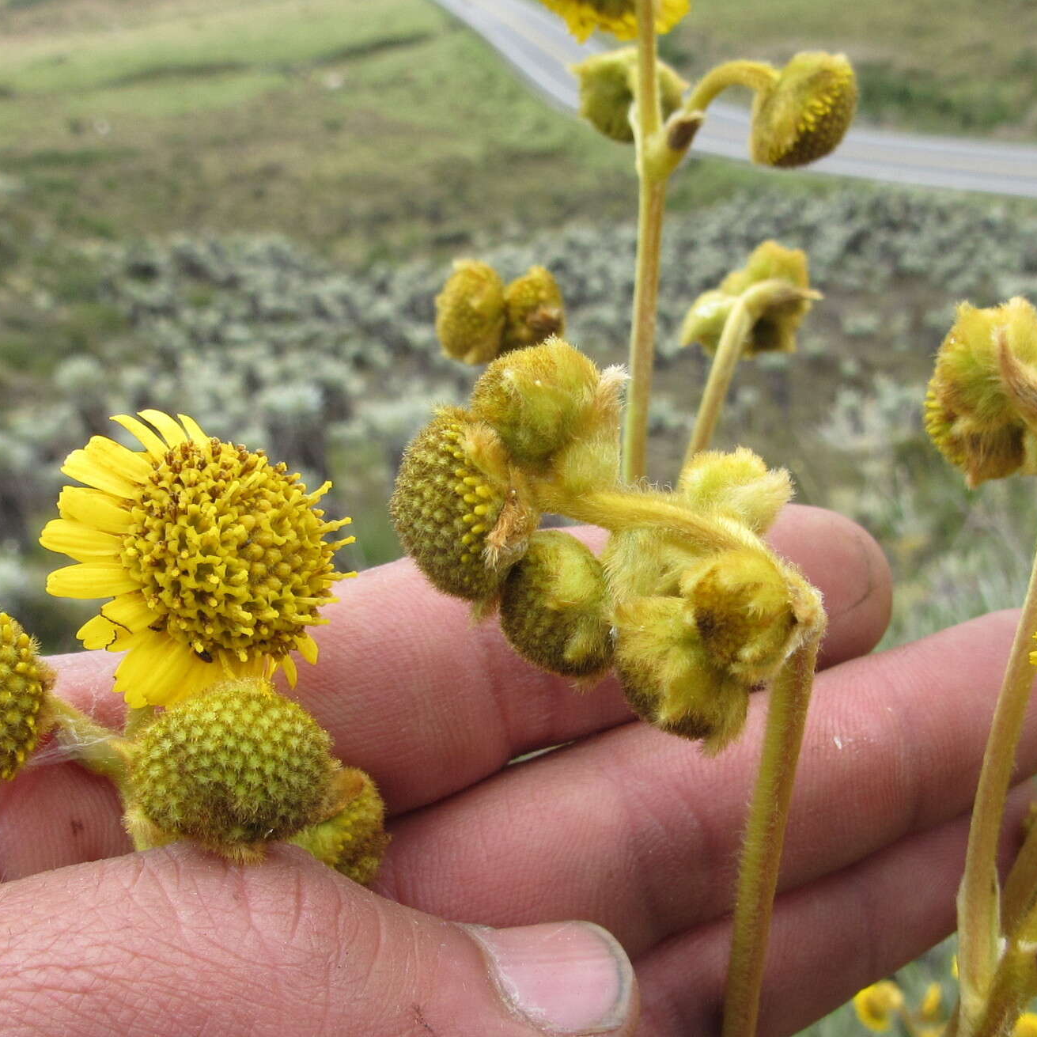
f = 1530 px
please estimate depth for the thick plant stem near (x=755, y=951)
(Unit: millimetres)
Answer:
161 mm
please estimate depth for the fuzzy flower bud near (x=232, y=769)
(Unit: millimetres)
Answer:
139 mm
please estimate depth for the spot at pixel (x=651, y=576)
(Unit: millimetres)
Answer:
144 mm
